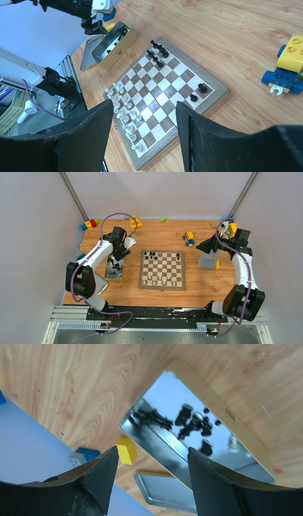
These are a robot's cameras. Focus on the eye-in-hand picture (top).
To be in line with the toy blocks near (291, 53), the fingertips should slide 233 millimeters to the right.
